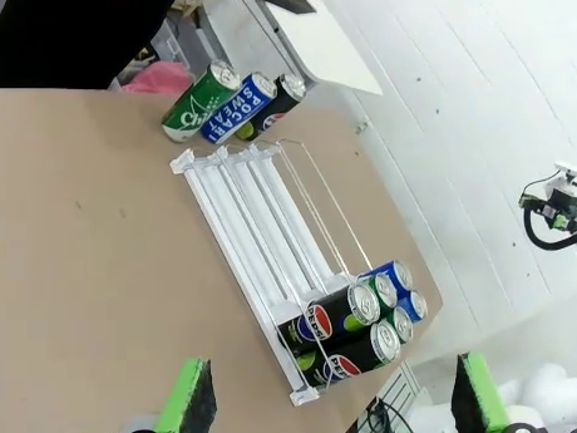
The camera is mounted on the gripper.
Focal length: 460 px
**Question:** What's the length of the vector from the spot at (380, 256) to the spot at (213, 48) in centimeters? Format: JSON
**Answer:** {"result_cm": 223}

**Question:** what is distance of the spot at (454, 58) to the camera
(in centimeters) Format: JSON
**Answer:** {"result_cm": 185}

**Question:** Distance from the spot at (386, 149) to the spot at (104, 359) in centimeters? Format: JSON
**Answer:** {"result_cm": 187}

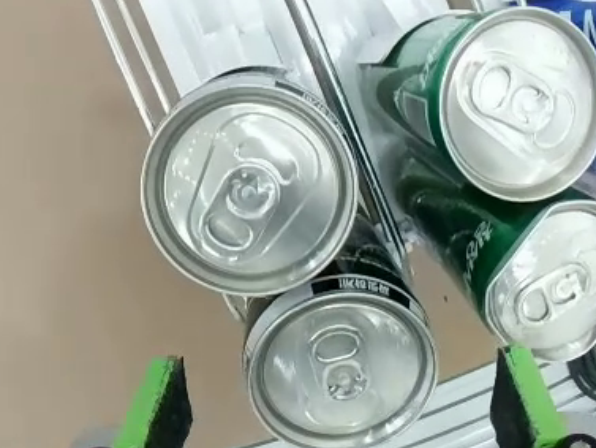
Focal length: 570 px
**Question:** What's the length of the vector from the spot at (48, 235) to the spot at (421, 27) in centimeters? Format: JSON
**Answer:** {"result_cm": 22}

**Question:** what is distance of the spot at (574, 21) to the camera
(in centimeters) Format: JSON
**Answer:** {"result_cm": 19}

**Question:** Distance from the spot at (359, 133) to the spot at (237, 290) in centimeters? Format: JSON
**Answer:** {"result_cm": 15}

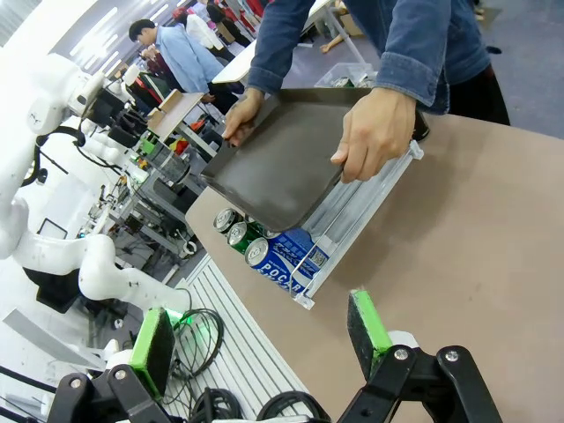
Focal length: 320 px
**Question:** What's the length of the vector from the spot at (226, 170) to the spot at (524, 321) in centimeters? Format: JSON
**Answer:** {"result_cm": 66}

**Question:** what is distance of the spot at (519, 32) to the camera
(in centimeters) Format: JSON
**Answer:** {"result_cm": 173}

**Question:** Distance from the spot at (179, 115) to the spot at (137, 257) in centimeters? Format: JSON
**Answer:** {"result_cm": 178}

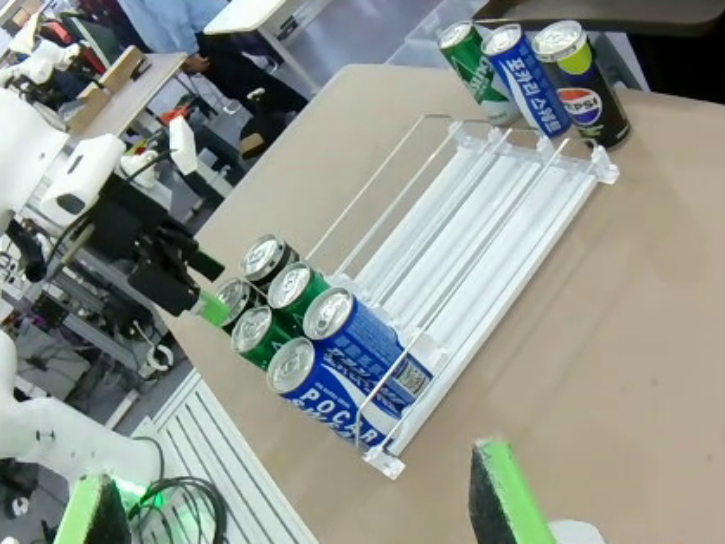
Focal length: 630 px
**Question:** What's the length of the vector from the spot at (364, 66) to the spot at (580, 498) in centimeters? Format: JSON
**Answer:** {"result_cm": 90}

**Question:** what is distance of the spot at (580, 498) to the camera
(in centimeters) Format: JSON
**Answer:** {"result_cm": 44}

**Question:** Distance from the spot at (615, 120) to the spot at (535, 70) in centimeters? Format: JSON
**Answer:** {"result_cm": 10}

